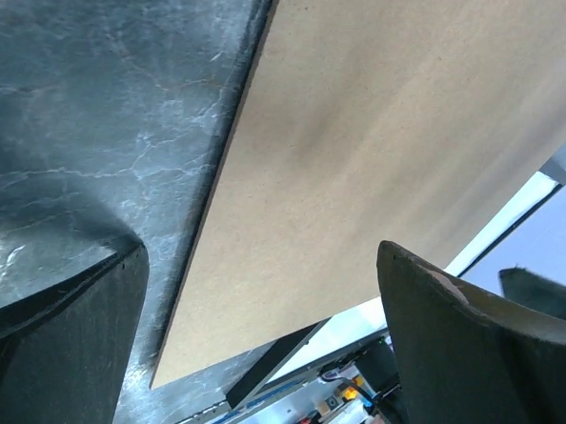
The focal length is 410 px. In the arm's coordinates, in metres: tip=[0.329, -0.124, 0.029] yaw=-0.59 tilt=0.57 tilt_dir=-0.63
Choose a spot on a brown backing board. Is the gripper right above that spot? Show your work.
Brown backing board: at (435, 70)
Going straight down, the gripper lands at: (232, 211)
Error right in the image ≈ 0.097 m
Error up in the image ≈ 0.029 m
Image right, in the arm's axes = (cos(yaw), sin(yaw)) = (cos(-0.59), sin(-0.59)) = (0.831, -0.556)
Image up, in the arm's axes = (-sin(yaw), cos(yaw)) = (0.556, 0.831)
Move = error right × image right + error up × image up = 0.097 × (0.831, -0.556) + 0.029 × (0.556, 0.831) = (0.097, -0.030) m
New position = tip + move = (0.329, -0.124) + (0.097, -0.030) = (0.426, -0.154) m
Length of the move = √(0.097² + (-0.030)²) = 0.102 m
Lined up (within 0.02 m)? 0.102 ≥ 0.02, so no
